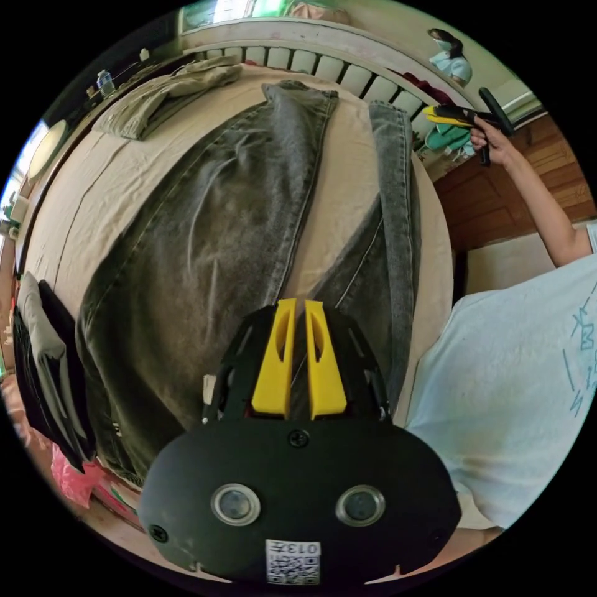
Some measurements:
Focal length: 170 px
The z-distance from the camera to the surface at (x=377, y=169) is 26.7 centimetres.
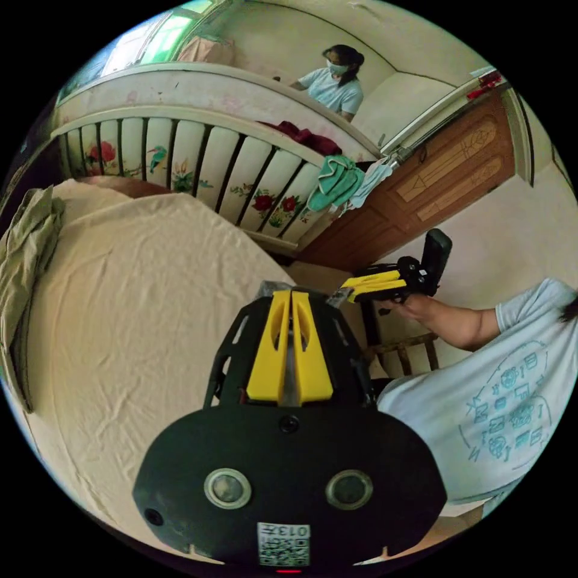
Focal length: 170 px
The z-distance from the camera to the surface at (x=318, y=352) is 7.8 centimetres.
